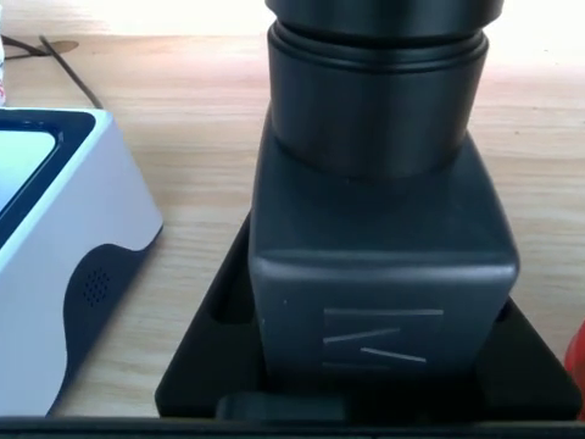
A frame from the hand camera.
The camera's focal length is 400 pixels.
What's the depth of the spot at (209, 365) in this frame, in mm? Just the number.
72

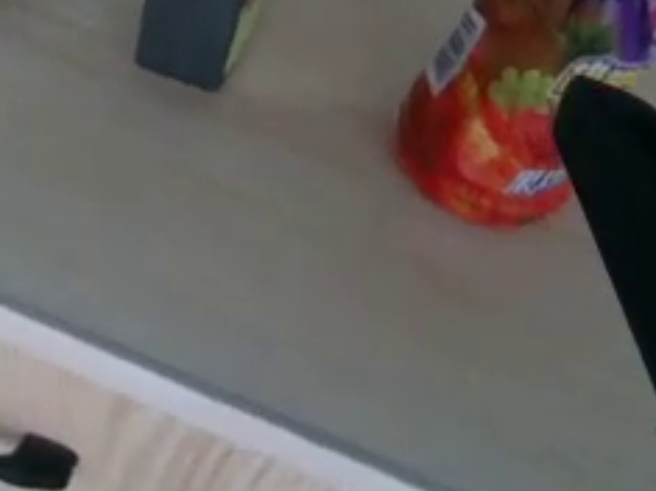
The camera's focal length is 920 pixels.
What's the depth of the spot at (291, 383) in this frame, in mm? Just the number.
278

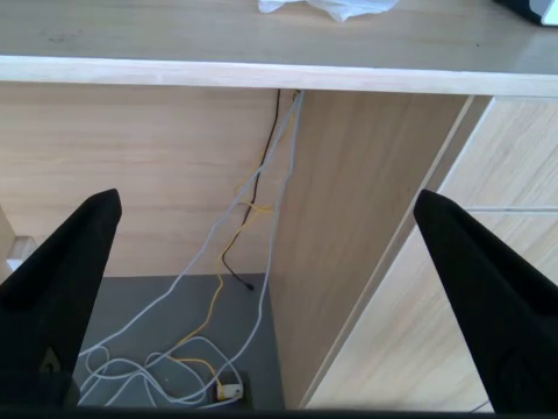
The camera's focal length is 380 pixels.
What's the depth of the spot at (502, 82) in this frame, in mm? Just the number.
329

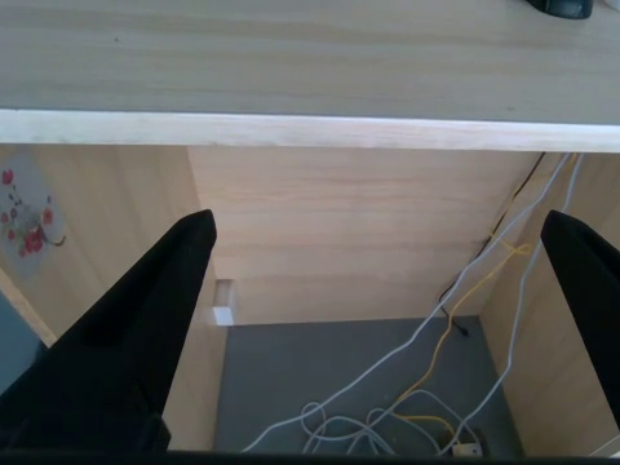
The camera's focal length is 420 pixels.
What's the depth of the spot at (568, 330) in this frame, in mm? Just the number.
812

